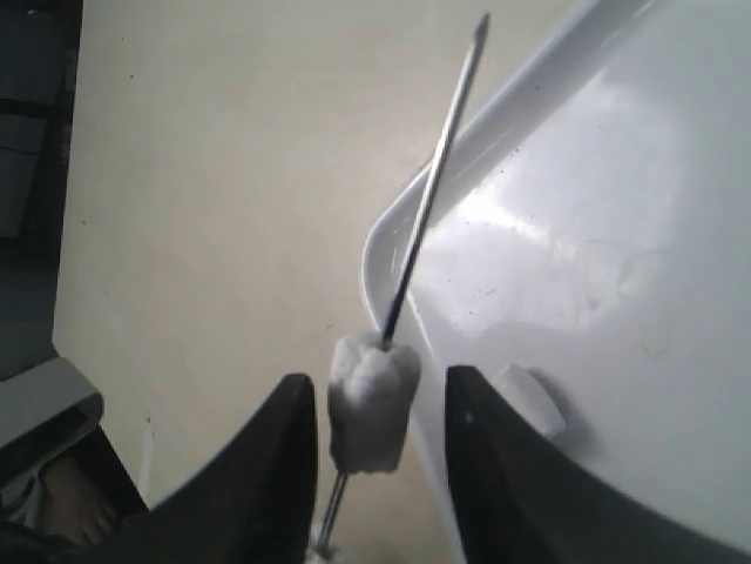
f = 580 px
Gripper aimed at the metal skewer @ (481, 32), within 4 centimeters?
No.
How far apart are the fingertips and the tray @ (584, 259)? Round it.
Around 9 centimeters.
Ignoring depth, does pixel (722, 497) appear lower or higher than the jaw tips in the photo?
Lower.
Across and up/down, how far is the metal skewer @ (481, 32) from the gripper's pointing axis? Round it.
Right 4 centimeters, then up 8 centimeters.
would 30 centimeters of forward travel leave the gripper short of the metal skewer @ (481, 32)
No.
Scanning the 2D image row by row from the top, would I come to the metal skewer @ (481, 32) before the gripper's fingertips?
Yes.
